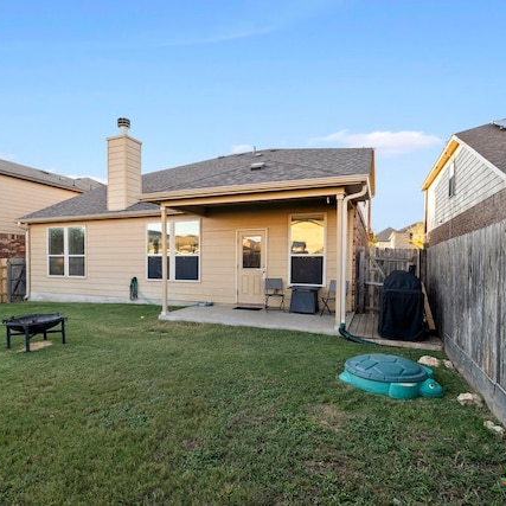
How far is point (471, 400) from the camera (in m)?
3.392
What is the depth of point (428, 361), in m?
4.715
